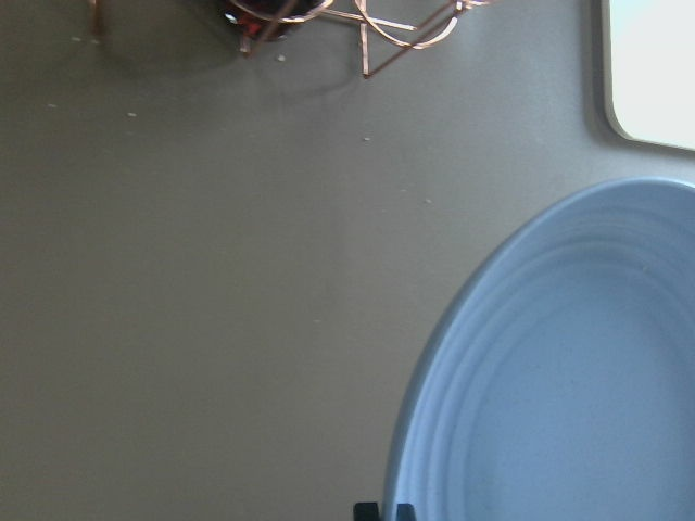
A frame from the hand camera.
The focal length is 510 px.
Out of the spot at (668, 99) and the spot at (548, 140), closest to the camera is the spot at (548, 140).
Out of the spot at (446, 167) and the spot at (605, 436), closest to the camera is the spot at (605, 436).
Out of the spot at (528, 430) and the spot at (311, 345), closest to the camera is the spot at (528, 430).
